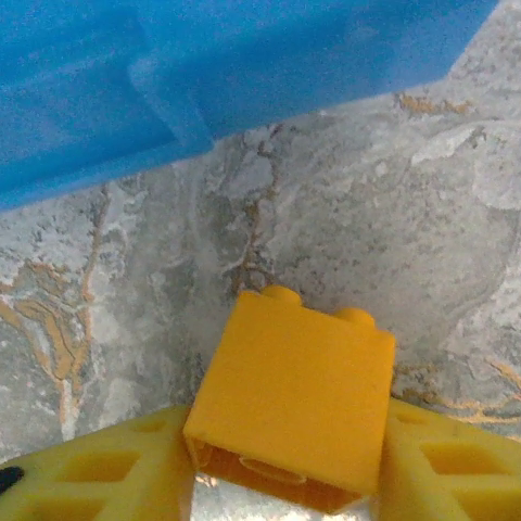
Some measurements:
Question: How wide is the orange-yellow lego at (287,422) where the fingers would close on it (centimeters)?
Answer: I'd say 3.2 centimeters.

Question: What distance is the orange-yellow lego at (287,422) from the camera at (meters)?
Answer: I'd estimate 0.071 meters.

